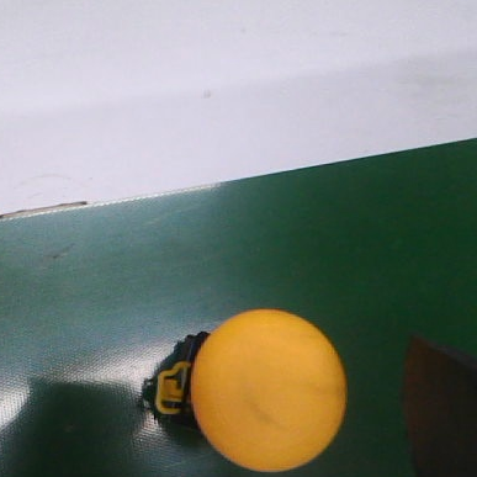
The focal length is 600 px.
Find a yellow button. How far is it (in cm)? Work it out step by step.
Location: (268, 371)
Edge pixels: (268, 309), (268, 471)
Span in pixels = 471 - 309 = 162 px
Physical span ≈ 3.8 cm
Distance = focal length * physical span / span in pixels = 600 * 3.8 / 162 = 14.1 cm
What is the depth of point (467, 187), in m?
0.24
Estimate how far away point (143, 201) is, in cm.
22.6
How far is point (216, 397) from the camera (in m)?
0.14
